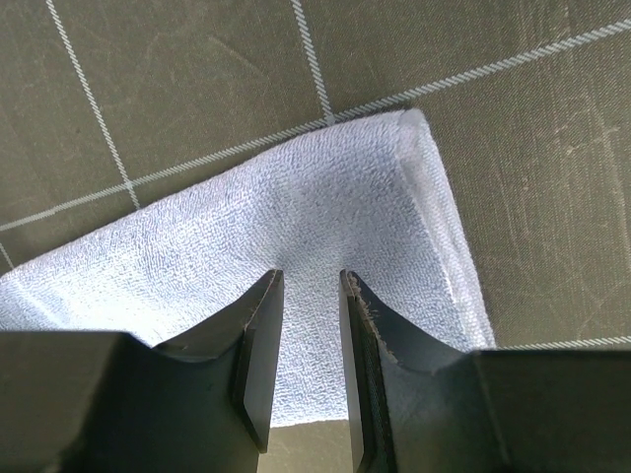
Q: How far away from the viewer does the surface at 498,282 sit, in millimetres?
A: 150mm
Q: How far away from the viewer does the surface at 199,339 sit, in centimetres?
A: 7.9cm
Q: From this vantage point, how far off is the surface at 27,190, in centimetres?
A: 20.4cm
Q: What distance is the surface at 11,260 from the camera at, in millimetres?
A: 227mm
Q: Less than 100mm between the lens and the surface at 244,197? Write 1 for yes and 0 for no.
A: 0
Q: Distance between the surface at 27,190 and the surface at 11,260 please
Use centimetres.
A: 5.3cm
